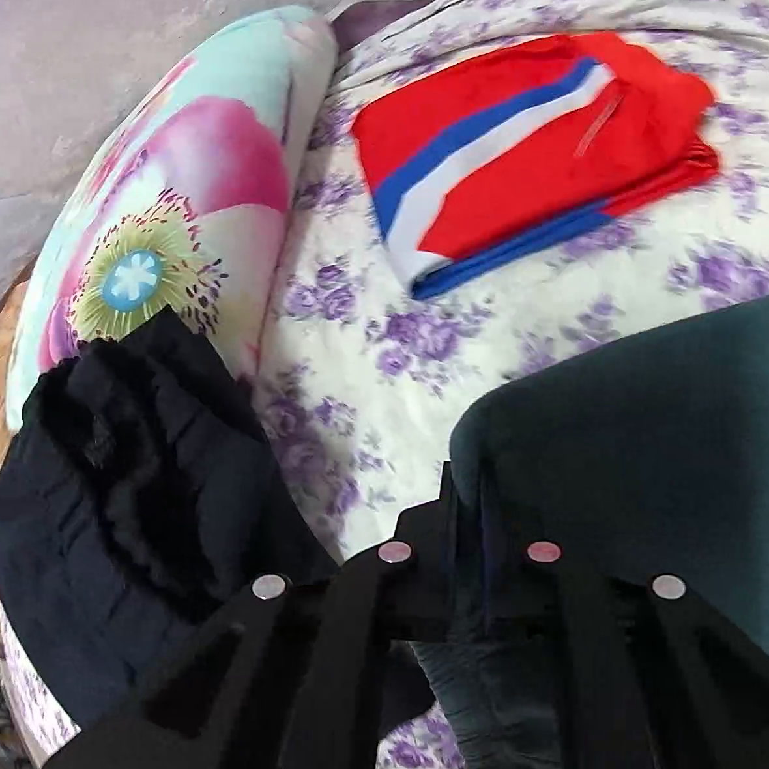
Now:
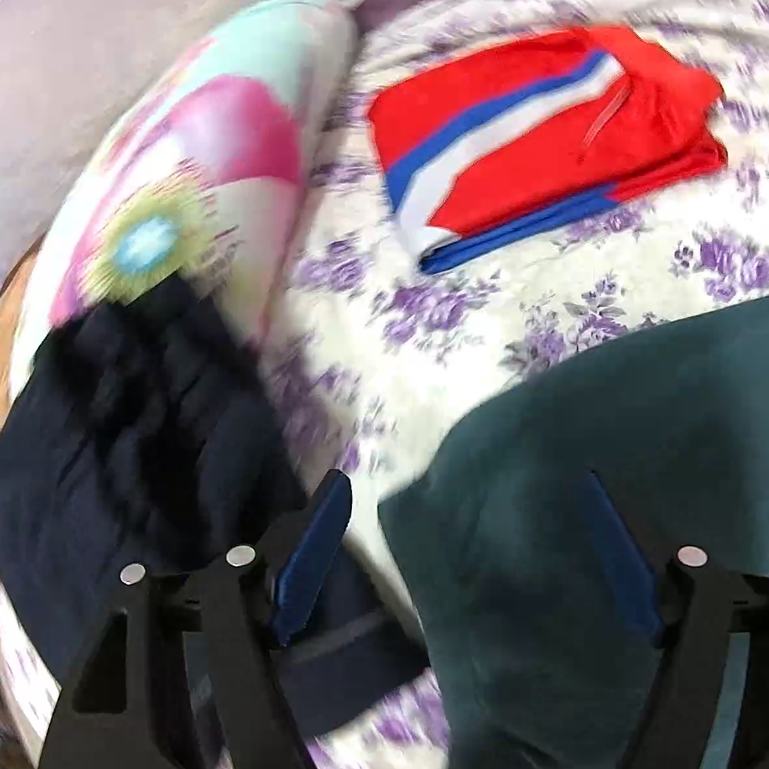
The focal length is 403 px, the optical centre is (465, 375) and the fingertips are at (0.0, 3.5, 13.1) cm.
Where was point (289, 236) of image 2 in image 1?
[276, 263]
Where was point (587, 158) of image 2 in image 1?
[579, 171]
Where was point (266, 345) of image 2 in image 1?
[260, 378]
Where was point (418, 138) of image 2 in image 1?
[405, 155]
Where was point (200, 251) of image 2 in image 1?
[187, 285]
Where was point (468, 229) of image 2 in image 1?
[460, 251]
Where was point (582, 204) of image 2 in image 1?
[576, 221]
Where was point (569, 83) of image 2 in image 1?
[557, 92]
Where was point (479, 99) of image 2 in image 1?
[467, 112]
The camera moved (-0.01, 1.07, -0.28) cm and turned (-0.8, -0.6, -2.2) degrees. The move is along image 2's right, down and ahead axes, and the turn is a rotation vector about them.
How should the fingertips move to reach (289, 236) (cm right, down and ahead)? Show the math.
Match in image 1: (276, 263)
Lens distortion: too large to triangulate
Estimated depth: about 23.5 cm
Right of the camera: about -11.5 cm
Down from the camera: about -9.1 cm
From the fingertips = (right, down, depth) - fingertips = (-11.5, -9.1, 23.5) - (0.0, 3.5, 13.1) = (-11.5, -12.6, 10.4) cm
Would the fingertips close on that exact spot? no
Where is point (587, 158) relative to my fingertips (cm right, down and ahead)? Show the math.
Match in image 1: (579, 171)
Lens distortion: too large to triangulate
Estimated depth: about 19.9 cm
Right of the camera: about 7.0 cm
Down from the camera: about -12.4 cm
From the fingertips = (right, down, depth) - fingertips = (7.0, -12.4, 19.9) - (0.0, 3.5, 13.1) = (7.0, -15.9, 6.8) cm
Would the fingertips close on that exact spot? no
